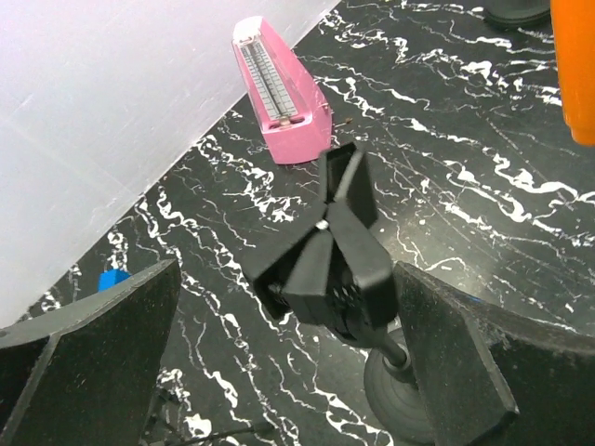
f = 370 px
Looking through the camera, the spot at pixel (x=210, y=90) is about 670 millimeters away.
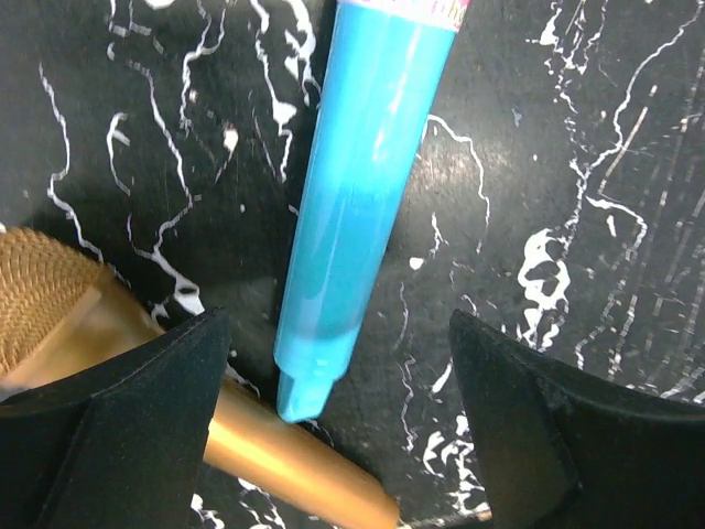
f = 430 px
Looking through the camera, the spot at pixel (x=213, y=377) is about 136 millimeters away.
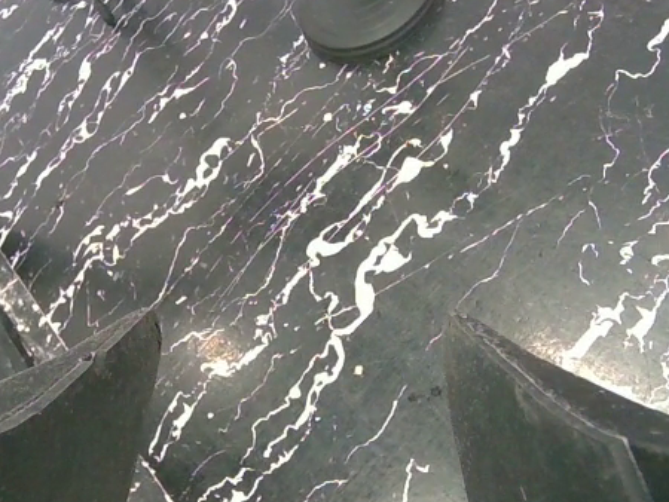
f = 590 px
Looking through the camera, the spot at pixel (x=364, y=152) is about 392 millimeters away.
